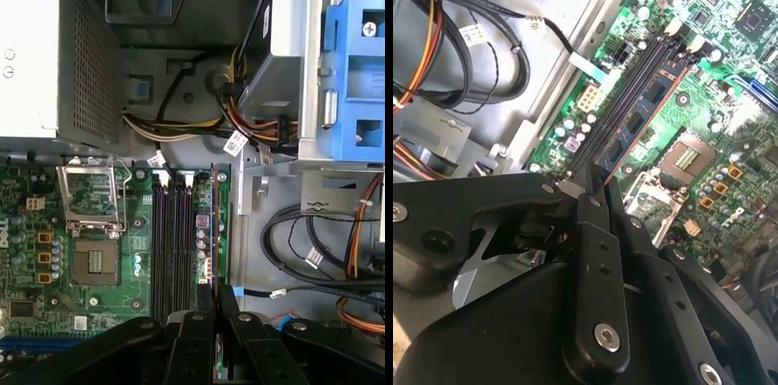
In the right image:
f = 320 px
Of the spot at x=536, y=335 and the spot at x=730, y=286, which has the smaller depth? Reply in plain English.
Comparing how far the spot at x=536, y=335 and the spot at x=730, y=286 are from the camera, the nearer is the spot at x=536, y=335.
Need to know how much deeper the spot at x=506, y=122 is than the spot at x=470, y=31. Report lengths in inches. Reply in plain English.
Seen from the camera, the spot at x=506, y=122 lies further off than the spot at x=470, y=31 by about 1.7 inches.
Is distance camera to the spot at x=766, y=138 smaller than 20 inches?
Yes
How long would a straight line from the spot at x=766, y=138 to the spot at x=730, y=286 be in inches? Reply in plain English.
A straight line from the spot at x=766, y=138 to the spot at x=730, y=286 would be 5.8 inches long.
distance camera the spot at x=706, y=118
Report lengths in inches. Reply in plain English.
Looking through the camera, the spot at x=706, y=118 is about 10.6 inches away.
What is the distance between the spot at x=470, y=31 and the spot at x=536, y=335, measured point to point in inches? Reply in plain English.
Measured in 3D, the distance from the spot at x=470, y=31 to the spot at x=536, y=335 is 9.4 inches.
